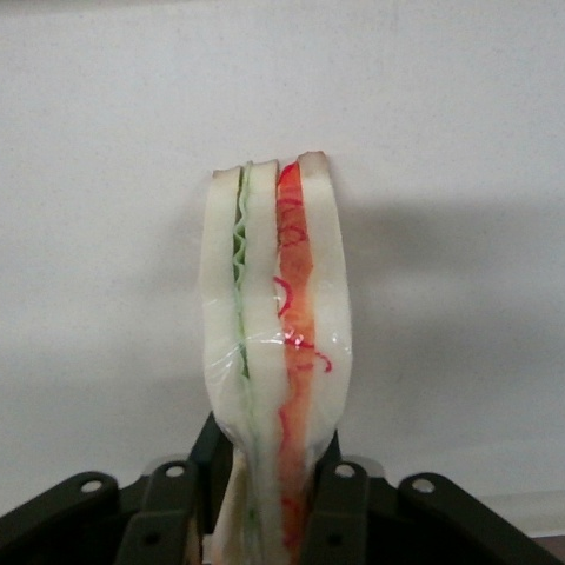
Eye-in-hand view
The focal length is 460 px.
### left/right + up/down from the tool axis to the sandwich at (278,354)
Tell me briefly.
Approximately 0.004 meters right and 0.039 meters up.

